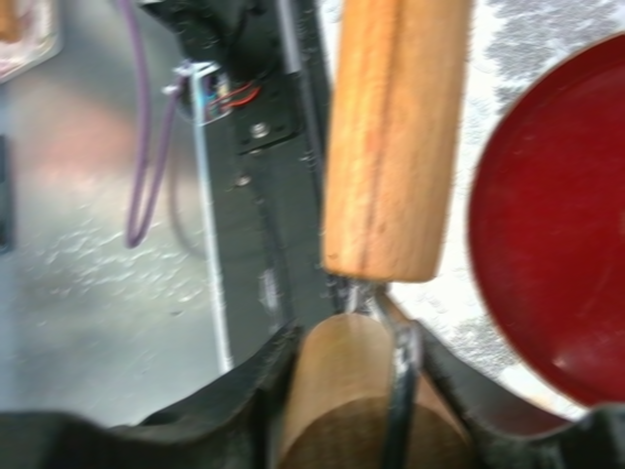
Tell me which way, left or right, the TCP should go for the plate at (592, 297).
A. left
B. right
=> B
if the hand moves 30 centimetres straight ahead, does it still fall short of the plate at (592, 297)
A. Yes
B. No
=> B
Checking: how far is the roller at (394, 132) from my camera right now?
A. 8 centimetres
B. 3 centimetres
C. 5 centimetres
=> A
